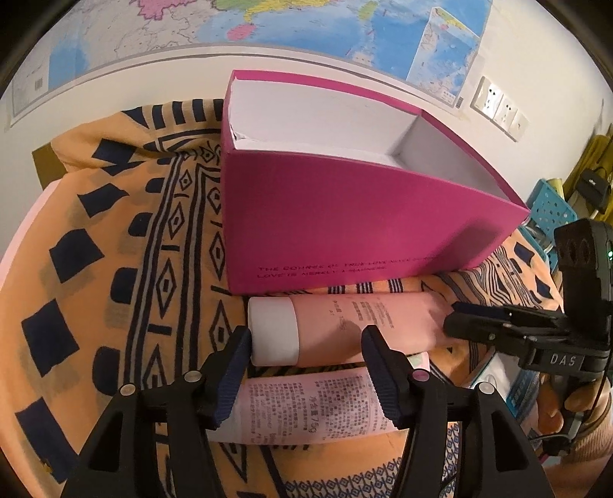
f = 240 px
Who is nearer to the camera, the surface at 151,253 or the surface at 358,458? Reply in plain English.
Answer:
Between the surface at 358,458 and the surface at 151,253, the nearer to the camera turns out to be the surface at 358,458.
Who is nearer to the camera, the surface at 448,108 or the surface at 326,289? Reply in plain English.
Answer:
Between the surface at 326,289 and the surface at 448,108, the nearer to the camera turns out to be the surface at 326,289.
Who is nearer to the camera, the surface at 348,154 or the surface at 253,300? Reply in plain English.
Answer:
Between the surface at 253,300 and the surface at 348,154, the nearer to the camera turns out to be the surface at 253,300.
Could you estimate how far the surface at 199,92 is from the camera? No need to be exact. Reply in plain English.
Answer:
The distance between the lens and the surface at 199,92 is 0.24 m.
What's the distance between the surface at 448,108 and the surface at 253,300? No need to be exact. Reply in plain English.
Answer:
Going straight from the surface at 448,108 to the surface at 253,300 covers 0.50 m.
